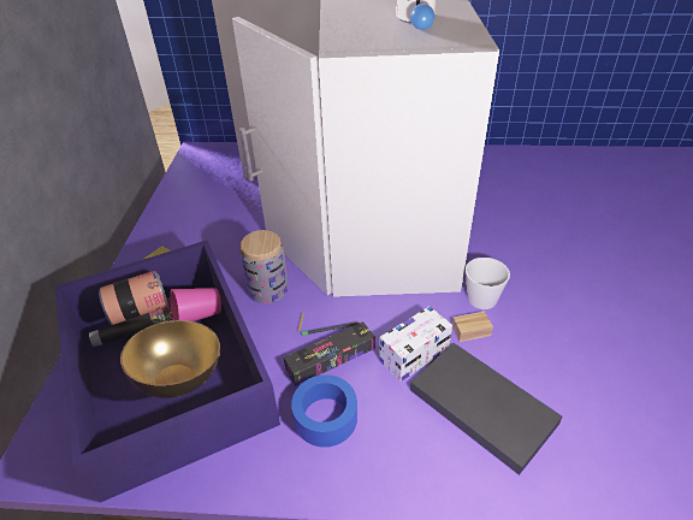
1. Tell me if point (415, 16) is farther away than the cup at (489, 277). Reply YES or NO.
NO
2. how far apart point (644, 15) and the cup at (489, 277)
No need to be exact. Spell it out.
thirty-two inches
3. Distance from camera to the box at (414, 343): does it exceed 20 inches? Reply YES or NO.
YES
